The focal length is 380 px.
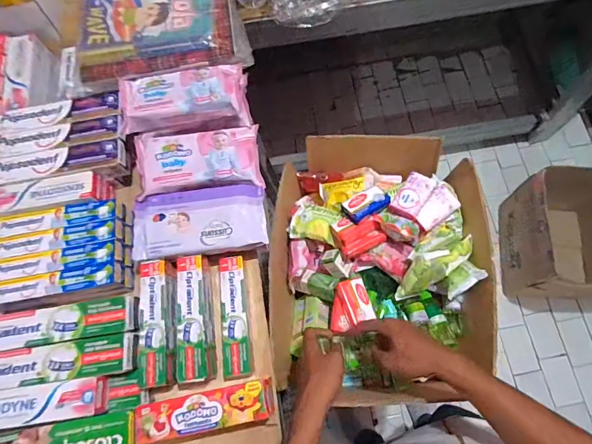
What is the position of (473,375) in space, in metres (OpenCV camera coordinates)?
(0.204, 0.175, 0.418)

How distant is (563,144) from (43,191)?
5.351ft

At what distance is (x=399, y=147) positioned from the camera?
69.0cm

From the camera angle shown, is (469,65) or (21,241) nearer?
(21,241)

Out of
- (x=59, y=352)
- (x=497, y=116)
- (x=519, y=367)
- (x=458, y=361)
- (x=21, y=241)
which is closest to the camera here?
(x=458, y=361)

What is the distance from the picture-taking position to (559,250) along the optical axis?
1.336 m

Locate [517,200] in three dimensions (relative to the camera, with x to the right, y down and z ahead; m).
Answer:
(0.723, -0.072, 1.181)

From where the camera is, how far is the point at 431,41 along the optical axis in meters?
1.562

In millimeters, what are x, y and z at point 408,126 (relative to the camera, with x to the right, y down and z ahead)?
(478, -402, 1557)

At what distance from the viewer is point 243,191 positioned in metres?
0.579

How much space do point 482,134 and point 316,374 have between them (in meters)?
1.295

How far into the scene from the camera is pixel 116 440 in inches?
18.38

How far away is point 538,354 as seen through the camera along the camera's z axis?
1.196 m

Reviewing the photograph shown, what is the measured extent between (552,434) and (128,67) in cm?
74.9

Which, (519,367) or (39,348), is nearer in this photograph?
(39,348)

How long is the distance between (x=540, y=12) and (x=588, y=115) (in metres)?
0.472

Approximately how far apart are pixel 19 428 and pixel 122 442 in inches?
5.12

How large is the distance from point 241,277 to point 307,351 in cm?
14.4

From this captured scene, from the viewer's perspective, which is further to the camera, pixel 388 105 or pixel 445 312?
pixel 388 105

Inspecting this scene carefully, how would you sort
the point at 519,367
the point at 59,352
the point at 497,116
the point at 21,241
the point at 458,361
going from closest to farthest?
the point at 458,361 → the point at 59,352 → the point at 21,241 → the point at 519,367 → the point at 497,116

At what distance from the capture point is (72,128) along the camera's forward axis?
64.2 centimetres

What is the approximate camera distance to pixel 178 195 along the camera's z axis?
579mm

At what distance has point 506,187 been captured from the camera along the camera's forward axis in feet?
4.641
